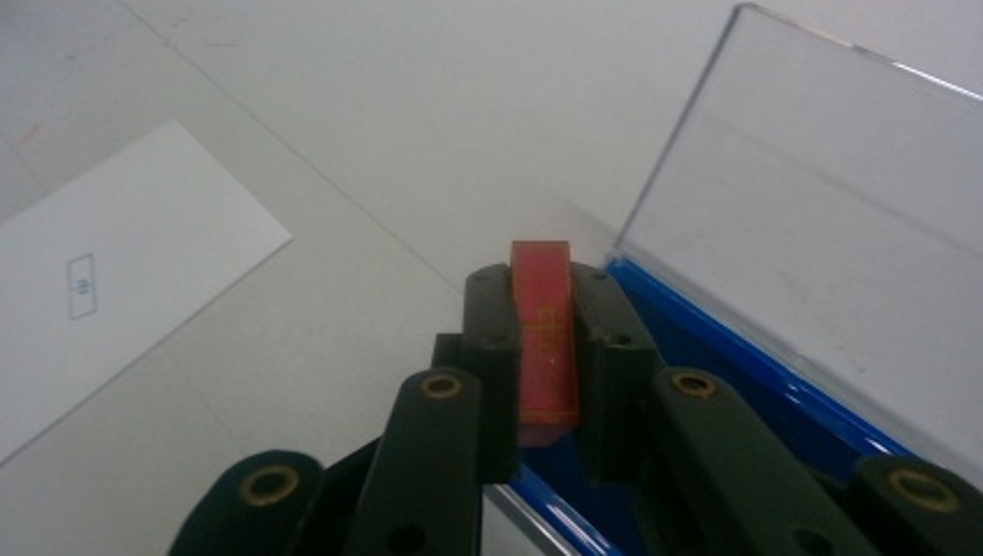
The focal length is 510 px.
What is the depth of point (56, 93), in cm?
26.1
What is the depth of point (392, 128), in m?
0.235
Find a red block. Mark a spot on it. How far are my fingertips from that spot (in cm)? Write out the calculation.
Where the fingertips would meet: pixel (530, 306), depth: about 11.2 cm
Red block: pixel (541, 258), depth: about 9.9 cm
Forward = object depth - fingertip depth = 9.9 - 11.2 = -1.3 cm
Right of the fingertips: about 0.1 cm
Down from the fingertips: about -1.0 cm
Distance = sqrt(forward^2 + right^2 + down^2) = sqrt((-1.3)^2 + 0.1^2 + (-1.0)^2) = 1.6 cm
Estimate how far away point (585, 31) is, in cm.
26.1
